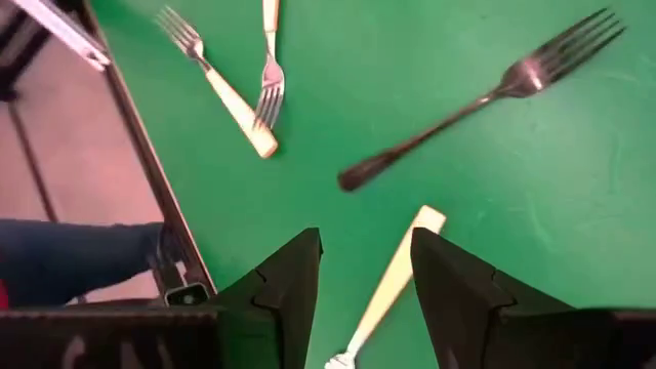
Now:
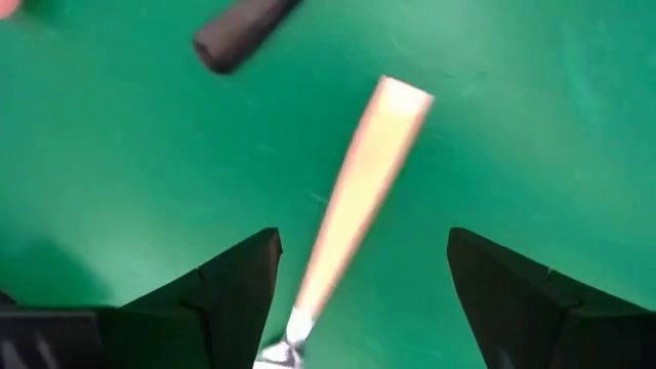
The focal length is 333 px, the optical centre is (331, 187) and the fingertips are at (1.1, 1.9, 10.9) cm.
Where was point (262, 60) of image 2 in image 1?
[368, 189]
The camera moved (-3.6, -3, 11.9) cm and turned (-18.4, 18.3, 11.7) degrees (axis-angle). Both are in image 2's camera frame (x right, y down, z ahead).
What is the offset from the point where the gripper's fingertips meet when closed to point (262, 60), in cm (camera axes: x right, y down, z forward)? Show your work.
Same point in image 1: (368, 189)
Lens distortion: small, but the parallax is too slight for a reliable depth
Depth ≈ 13.6 cm
Right of the camera = (x − centre x) × depth / focal length = (262 − 331) × 13.6 / 333 = -2.8 cm
Down from the camera = (y − centre y) × depth / focal length = (60 − 187) × 13.6 / 333 = -5.2 cm
From the fingertips = (right, down, depth) − fingertips = (-2.8, -5.2, 13.6) − (1.1, 1.9, 10.9) = (-3.9, -7.1, 2.7) cm
If I closed now, would that point be between the fingertips? no
